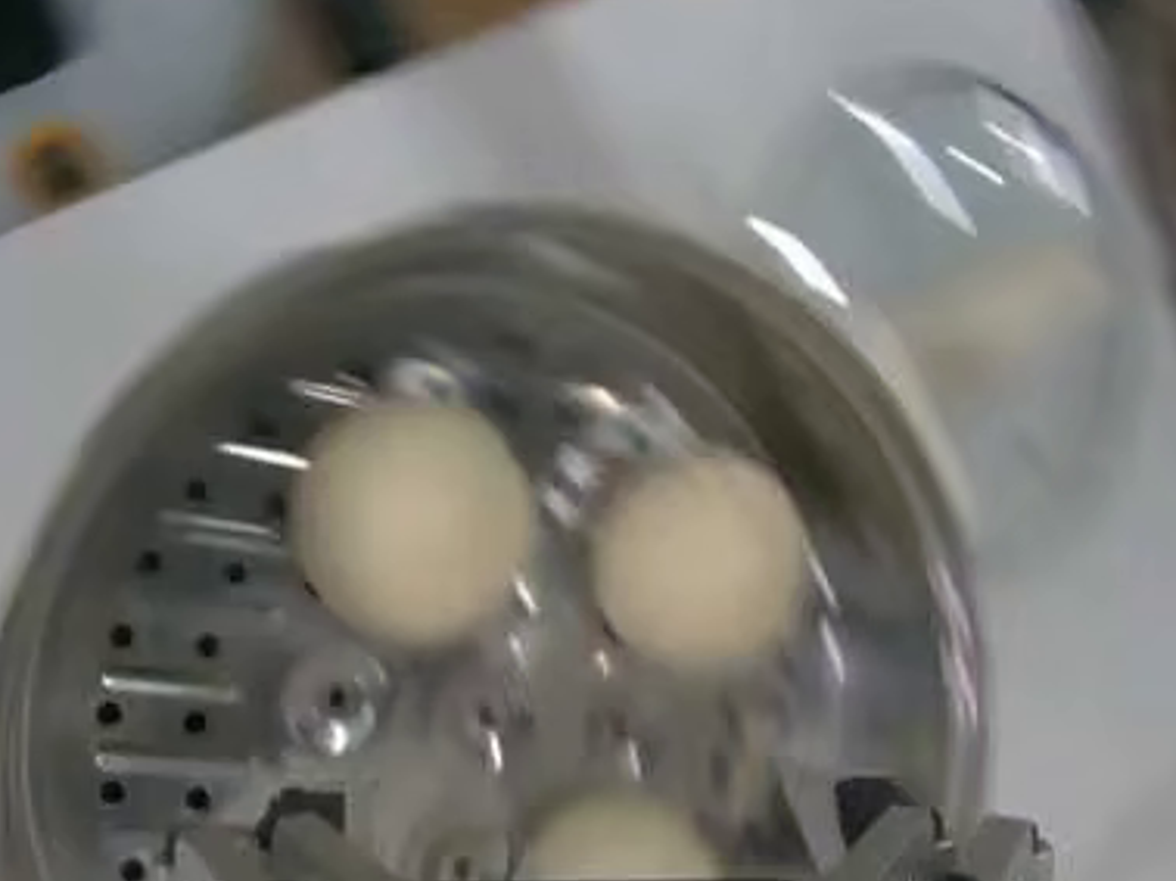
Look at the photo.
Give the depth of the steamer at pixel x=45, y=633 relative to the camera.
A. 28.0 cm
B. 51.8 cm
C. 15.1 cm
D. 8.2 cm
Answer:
A
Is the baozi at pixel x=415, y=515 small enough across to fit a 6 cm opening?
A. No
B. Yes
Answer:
A
